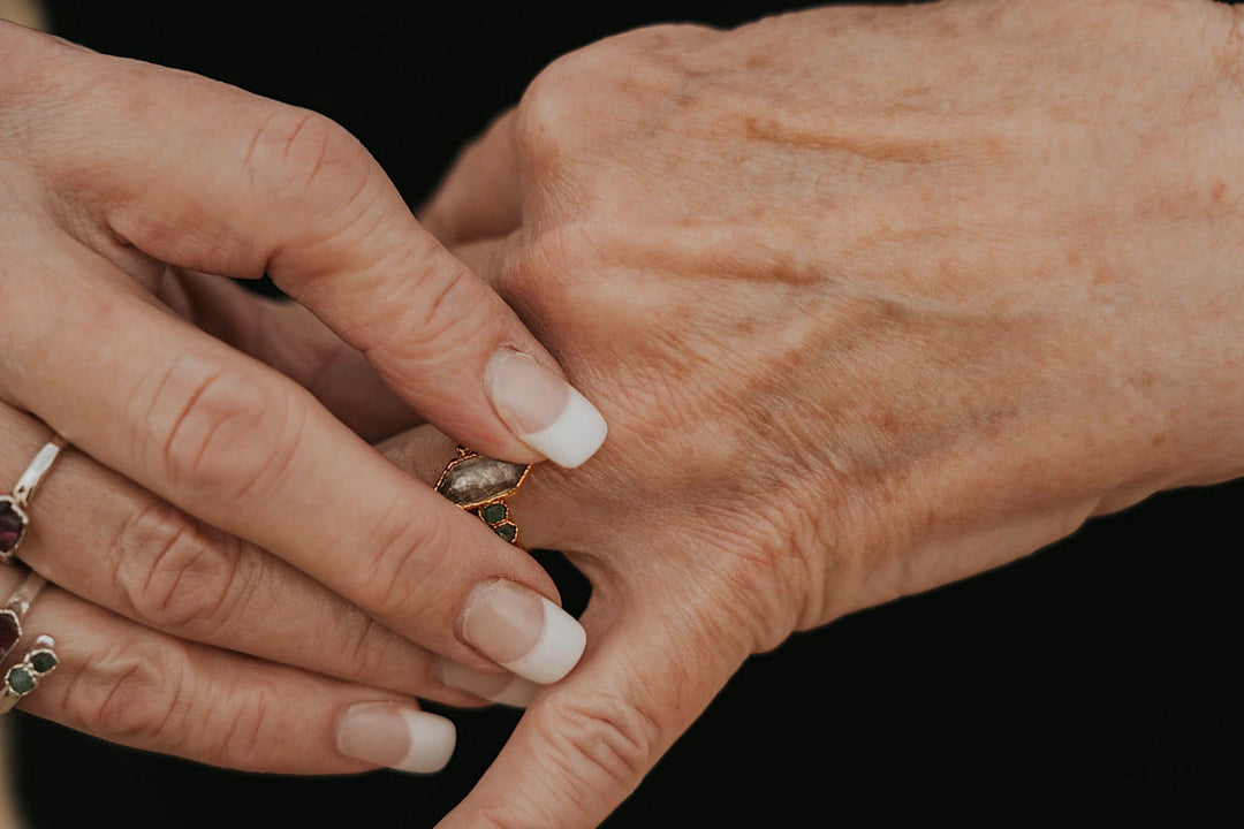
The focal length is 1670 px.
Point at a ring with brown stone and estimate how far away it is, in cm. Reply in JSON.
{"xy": [484, 488], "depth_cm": 19.8}
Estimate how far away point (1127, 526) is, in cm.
22.5
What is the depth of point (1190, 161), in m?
0.192
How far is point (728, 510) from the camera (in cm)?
20.2
